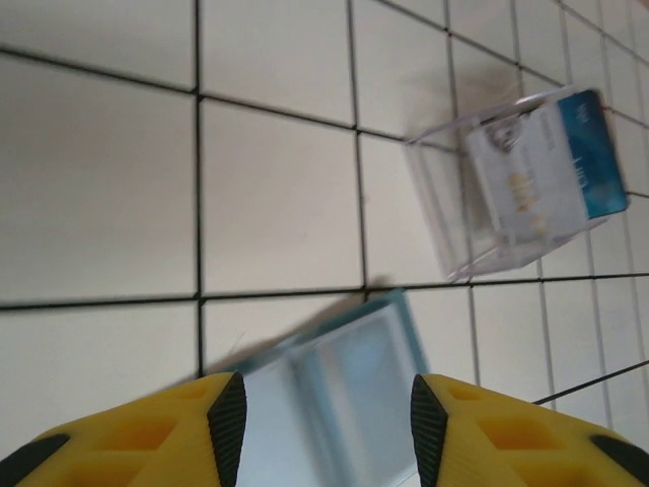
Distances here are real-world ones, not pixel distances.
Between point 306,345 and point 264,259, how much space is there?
5.1 cm

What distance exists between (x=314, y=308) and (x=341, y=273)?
0.03m

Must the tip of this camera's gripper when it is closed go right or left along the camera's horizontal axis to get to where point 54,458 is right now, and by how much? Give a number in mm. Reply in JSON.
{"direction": "left", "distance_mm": 40}

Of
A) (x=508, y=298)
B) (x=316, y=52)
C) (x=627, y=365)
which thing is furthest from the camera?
(x=627, y=365)

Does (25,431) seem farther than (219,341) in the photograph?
No

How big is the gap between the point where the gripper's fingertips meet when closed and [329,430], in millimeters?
138

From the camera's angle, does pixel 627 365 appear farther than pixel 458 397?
Yes

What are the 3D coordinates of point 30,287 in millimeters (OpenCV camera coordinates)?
(-112, 16, 152)

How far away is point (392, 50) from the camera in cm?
28.0

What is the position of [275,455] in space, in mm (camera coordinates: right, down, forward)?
(-24, 104, 199)

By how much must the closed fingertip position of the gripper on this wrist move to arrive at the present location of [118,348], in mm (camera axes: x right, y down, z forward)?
(-87, 9, 73)

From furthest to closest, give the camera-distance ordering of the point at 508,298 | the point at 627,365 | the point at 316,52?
the point at 627,365 > the point at 508,298 > the point at 316,52

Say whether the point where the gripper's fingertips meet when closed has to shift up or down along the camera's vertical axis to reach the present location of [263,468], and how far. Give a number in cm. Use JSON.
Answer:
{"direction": "down", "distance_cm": 7.4}

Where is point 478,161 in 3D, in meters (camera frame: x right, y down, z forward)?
(0.109, -0.059, 0.281)

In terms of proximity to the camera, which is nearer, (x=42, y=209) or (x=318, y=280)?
(x=42, y=209)

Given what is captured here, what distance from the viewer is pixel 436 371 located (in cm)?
26.8

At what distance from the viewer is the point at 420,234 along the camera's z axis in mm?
274

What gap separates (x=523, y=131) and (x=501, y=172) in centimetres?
3.0

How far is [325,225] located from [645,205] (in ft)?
1.64

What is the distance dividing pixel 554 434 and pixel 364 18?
274 mm

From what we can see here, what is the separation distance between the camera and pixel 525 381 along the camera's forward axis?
1.061 feet

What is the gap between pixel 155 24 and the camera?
0.19 m

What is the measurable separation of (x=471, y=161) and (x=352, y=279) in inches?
5.96

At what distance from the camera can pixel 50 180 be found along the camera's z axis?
0.524ft

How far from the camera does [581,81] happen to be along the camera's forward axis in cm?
44.5

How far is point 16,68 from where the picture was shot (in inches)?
6.21

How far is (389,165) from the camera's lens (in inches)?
10.45
